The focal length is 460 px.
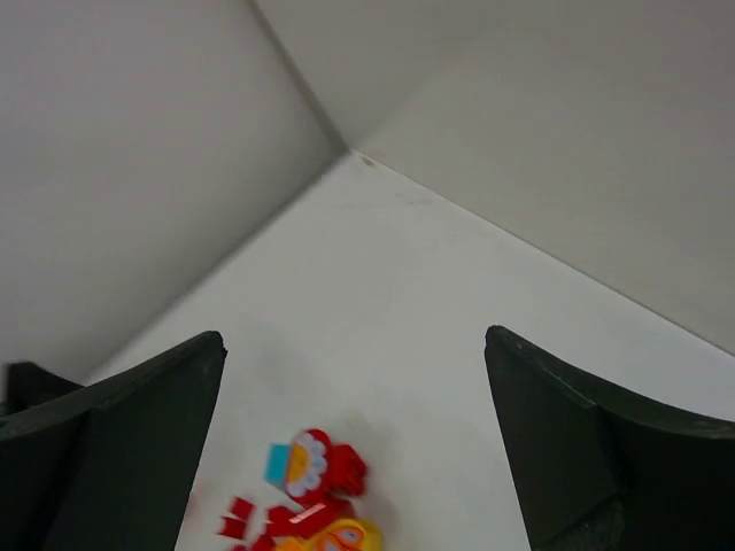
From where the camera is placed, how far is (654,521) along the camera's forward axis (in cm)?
6.4

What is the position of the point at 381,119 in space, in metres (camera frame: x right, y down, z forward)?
(0.016, -0.207, 0.590)

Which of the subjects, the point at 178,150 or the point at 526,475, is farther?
the point at 178,150

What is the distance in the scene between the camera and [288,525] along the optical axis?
15.79 inches

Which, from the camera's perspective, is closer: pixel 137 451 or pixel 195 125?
pixel 137 451

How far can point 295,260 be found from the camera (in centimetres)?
69.3

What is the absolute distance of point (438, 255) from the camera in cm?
55.6

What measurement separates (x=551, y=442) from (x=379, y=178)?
0.651 meters

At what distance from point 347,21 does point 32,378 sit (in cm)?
43.9

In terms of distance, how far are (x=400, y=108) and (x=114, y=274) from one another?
0.547 m

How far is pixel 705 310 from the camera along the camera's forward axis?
1.068 ft

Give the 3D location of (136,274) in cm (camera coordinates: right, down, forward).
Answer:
(-39.7, -0.7, 76.7)

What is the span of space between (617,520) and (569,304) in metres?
0.393

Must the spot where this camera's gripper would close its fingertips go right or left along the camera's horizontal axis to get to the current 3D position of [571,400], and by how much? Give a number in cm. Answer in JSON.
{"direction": "right", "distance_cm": 4.4}

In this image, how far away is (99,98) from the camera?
62.0cm

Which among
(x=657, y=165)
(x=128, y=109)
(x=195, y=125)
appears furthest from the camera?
(x=195, y=125)

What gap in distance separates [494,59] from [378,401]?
0.331 m

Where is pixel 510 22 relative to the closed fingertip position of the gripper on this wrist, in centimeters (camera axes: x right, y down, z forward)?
(9.2, -17.8, 12.9)

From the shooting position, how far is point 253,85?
714 millimetres

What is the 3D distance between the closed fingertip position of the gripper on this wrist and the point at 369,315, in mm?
402

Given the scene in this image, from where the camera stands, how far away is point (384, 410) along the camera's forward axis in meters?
0.462

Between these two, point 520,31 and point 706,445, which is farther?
point 520,31

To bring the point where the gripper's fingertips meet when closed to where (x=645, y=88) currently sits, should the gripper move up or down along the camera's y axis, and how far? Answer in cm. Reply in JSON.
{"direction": "up", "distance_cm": 11.8}

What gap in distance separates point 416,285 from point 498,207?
0.131 metres

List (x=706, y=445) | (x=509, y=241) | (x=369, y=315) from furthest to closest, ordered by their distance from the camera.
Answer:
1. (x=369, y=315)
2. (x=509, y=241)
3. (x=706, y=445)

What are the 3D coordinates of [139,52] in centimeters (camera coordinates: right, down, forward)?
(-31.7, -31.2, 61.8)

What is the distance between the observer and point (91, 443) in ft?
0.257
